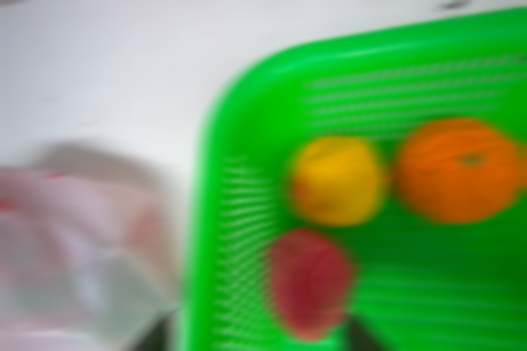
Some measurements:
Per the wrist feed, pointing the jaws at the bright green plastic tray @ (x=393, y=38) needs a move up.
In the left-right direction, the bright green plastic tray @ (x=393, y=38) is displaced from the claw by 0.085m right.
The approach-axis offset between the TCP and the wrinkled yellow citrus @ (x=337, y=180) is 0.077m.
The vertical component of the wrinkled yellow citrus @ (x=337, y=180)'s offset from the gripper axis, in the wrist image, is 0.026m up.
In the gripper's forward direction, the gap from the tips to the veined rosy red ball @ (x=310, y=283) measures 0.039m.
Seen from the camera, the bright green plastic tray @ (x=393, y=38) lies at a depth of 0.141m.
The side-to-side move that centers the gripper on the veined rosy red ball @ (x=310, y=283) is 0.032m right.
